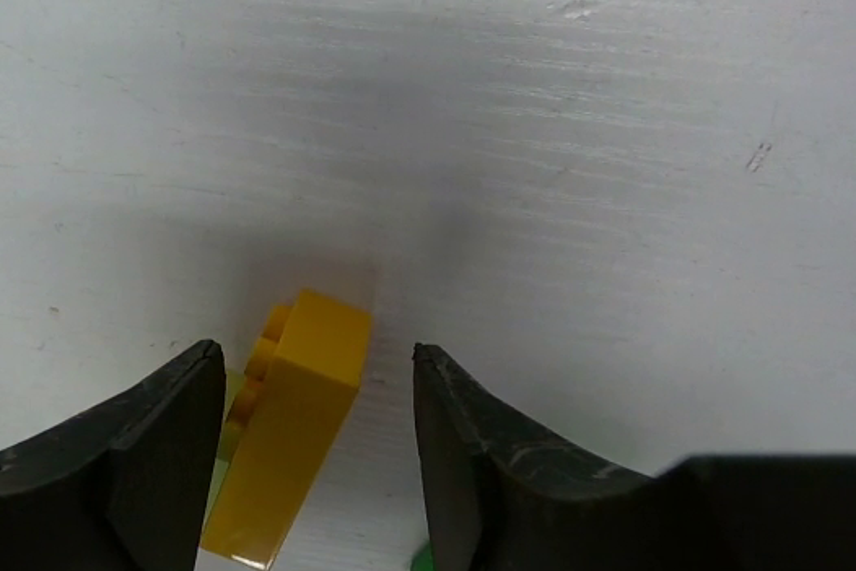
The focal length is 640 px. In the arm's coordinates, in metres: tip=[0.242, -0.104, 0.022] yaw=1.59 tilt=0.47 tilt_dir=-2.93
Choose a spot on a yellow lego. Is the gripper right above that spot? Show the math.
Yellow lego: pixel (295, 428)
Going straight down, the gripper lands at: (316, 357)
Error right in the image ~ -0.003 m
Error up in the image ~ -0.008 m
Image right, in the arm's axes = (cos(yaw), sin(yaw)) = (cos(1.59), sin(1.59)) = (-0.019, 1.000)
Image up, in the arm's axes = (-sin(yaw), cos(yaw)) = (-1.000, -0.019)
Move = error right * image right + error up * image up = -0.003 * (-0.019, 1.000) + (-0.008) * (-1.000, -0.019) = (0.008, -0.003) m
Goal = tip + move = (0.242, -0.104) + (0.008, -0.003) = (0.250, -0.107) m
Length of the move = sqrt(0.008**2 + (-0.003)**2) = 0.009 m
Lined up (within 0.02 m)? 0.009 < 0.02, so yes
